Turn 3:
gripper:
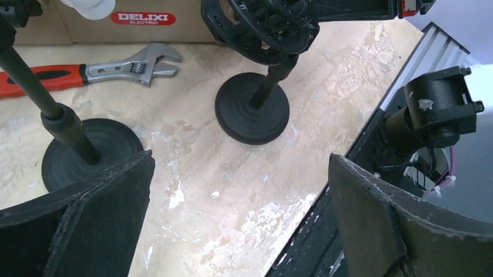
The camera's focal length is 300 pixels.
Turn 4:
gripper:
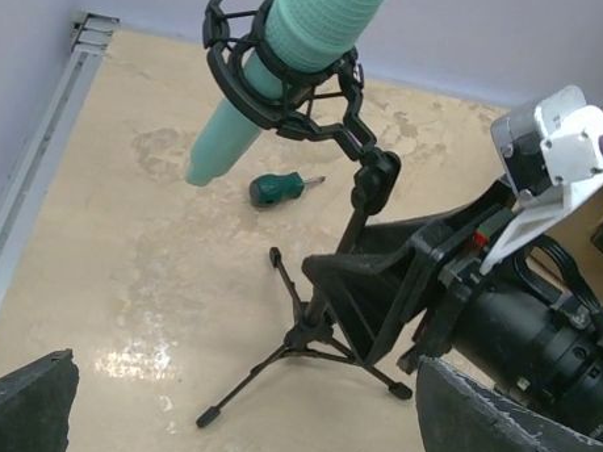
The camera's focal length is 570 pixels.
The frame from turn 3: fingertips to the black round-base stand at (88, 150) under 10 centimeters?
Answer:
no
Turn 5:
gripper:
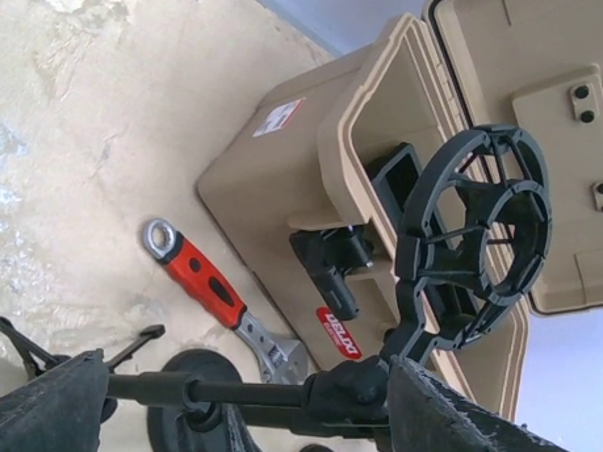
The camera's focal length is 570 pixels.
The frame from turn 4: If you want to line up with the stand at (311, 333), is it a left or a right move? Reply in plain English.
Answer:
Right for the stand at (311, 333).
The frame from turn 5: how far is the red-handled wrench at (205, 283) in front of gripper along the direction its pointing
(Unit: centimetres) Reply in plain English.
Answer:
24.8 centimeters in the pointing direction.
